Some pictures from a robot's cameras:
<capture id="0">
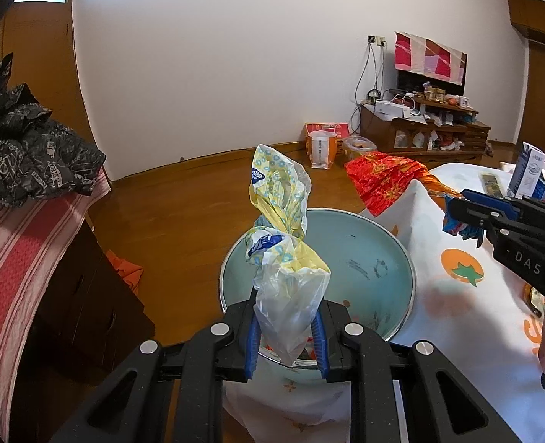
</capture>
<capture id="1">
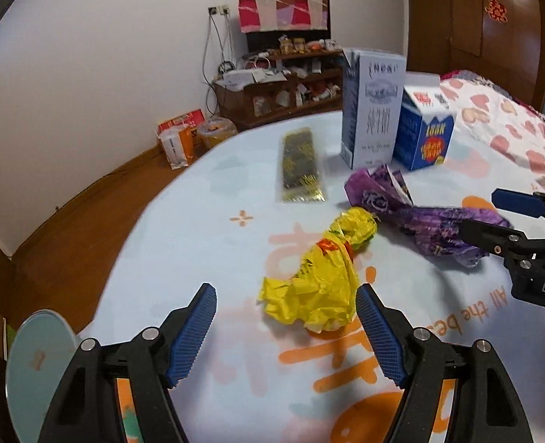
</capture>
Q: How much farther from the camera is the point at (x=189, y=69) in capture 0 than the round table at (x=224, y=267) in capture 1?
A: 128.1 centimetres
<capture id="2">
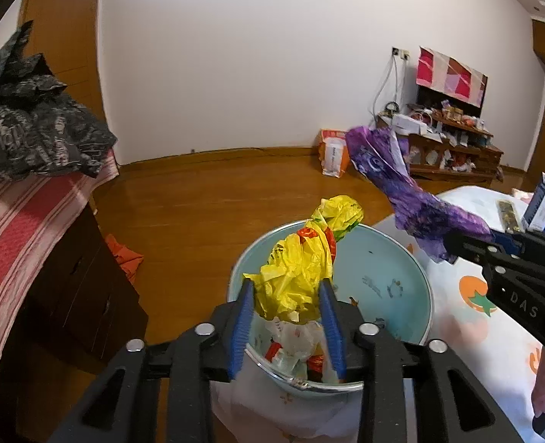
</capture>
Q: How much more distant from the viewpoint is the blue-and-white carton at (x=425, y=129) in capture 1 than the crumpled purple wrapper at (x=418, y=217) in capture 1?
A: about 4.2 centimetres
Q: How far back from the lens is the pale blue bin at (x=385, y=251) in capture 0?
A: about 28.1 centimetres
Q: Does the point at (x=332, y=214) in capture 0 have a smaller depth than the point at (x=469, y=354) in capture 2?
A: no
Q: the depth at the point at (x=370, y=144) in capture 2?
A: about 16.5 centimetres
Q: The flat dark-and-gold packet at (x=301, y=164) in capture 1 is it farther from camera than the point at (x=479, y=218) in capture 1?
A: yes
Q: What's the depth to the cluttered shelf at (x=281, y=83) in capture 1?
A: about 149.7 centimetres
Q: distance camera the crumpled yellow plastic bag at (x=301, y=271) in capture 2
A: about 11.7 centimetres
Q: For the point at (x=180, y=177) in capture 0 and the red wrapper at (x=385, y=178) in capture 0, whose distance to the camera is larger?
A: the point at (x=180, y=177) in capture 0
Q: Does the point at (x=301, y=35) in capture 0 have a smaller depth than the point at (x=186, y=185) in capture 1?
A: no
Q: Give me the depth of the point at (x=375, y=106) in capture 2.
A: about 171.4 centimetres
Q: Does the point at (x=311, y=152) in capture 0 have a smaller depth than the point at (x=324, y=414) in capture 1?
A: no
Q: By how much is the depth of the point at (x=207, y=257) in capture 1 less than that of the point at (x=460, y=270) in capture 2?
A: 3.6 centimetres
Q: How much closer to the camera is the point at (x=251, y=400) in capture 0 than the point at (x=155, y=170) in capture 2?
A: 156.8 centimetres
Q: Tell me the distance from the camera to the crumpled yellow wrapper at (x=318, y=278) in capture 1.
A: about 12.4 centimetres
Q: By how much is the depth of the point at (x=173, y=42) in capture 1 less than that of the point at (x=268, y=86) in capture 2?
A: 40.7 centimetres
